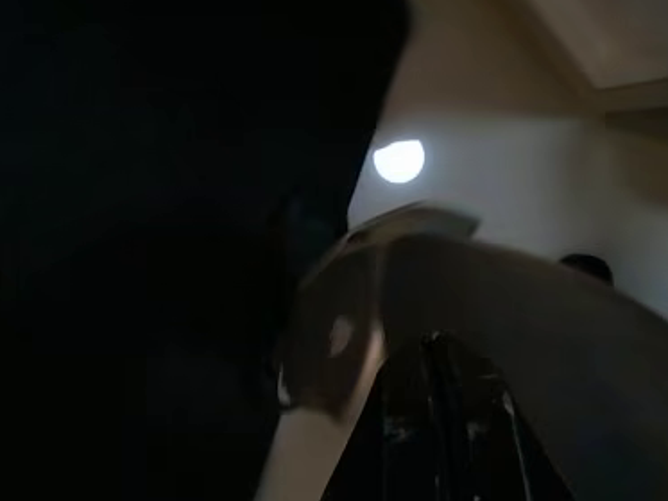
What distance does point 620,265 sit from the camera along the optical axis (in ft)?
2.24

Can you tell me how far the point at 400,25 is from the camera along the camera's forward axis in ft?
2.08

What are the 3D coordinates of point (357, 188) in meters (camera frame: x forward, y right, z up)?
(0.627, 0.021, 0.053)

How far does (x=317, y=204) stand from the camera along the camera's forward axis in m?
0.62

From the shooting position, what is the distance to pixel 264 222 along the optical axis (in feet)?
2.00

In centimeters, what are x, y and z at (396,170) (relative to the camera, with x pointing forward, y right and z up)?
(63.5, 5.6, 7.0)

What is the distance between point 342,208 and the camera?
2.051 ft

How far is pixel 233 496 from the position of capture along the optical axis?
1.963ft

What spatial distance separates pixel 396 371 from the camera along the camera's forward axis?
94 millimetres

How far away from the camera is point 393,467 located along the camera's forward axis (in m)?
0.08

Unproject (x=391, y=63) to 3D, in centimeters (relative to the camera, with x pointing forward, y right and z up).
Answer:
(63.5, 5.1, 16.5)

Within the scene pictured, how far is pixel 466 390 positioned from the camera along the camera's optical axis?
88 mm
